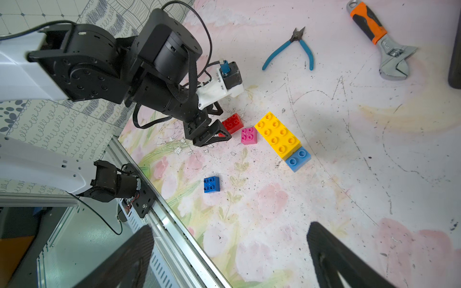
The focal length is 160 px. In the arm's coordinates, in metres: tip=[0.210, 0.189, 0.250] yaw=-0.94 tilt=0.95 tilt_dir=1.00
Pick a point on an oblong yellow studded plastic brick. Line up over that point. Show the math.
Oblong yellow studded plastic brick: at (284, 142)
Going straight down, the gripper lands at: (288, 220)
Error right in the image ≈ 0.023 m (as if seen from straight overhead; perspective puts the point's pixel left of the landing spot)
Error up in the image ≈ 0.095 m
Image right, in the arm's axes = (cos(yaw), sin(yaw)) = (cos(-0.94), sin(-0.94)) = (0.590, -0.808)
Image up, in the arm's axes = (-sin(yaw), cos(yaw)) = (0.808, 0.590)
Move = error right × image right + error up × image up = 0.023 × (0.590, -0.808) + 0.095 × (0.808, 0.590) = (0.090, 0.037) m
Goal = tip + move = (0.210, 0.189) + (0.090, 0.037) = (0.300, 0.226) m
Length of the move = √(0.090² + 0.037²) = 0.097 m
Lined up already (within 0.02 m)? 0.097 ≥ 0.02, so no
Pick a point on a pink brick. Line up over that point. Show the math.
Pink brick: at (248, 132)
Going straight down, the gripper lands at: (288, 220)
Error right in the image ≈ -0.061 m
Error up in the image ≈ 0.167 m
Image right, in the arm's axes = (cos(yaw), sin(yaw)) = (cos(-0.94), sin(-0.94)) = (0.590, -0.808)
Image up, in the arm's axes = (-sin(yaw), cos(yaw)) = (0.808, 0.590)
Move = error right × image right + error up × image up = -0.061 × (0.590, -0.808) + 0.167 × (0.808, 0.590) = (0.099, 0.148) m
Goal = tip + move = (0.210, 0.189) + (0.099, 0.148) = (0.309, 0.337) m
Length of the move = √(0.099² + 0.148²) = 0.178 m
Lined up already (within 0.02 m)? 0.178 ≥ 0.02, so no
